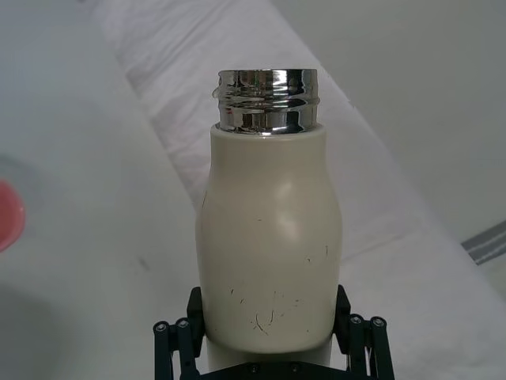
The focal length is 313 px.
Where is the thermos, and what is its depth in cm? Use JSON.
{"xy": [269, 246], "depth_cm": 12.3}
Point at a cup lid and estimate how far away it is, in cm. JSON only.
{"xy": [7, 215], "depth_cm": 20.2}
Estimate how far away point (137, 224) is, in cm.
40.9
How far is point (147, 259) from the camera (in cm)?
38.6
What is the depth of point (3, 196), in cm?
20.3
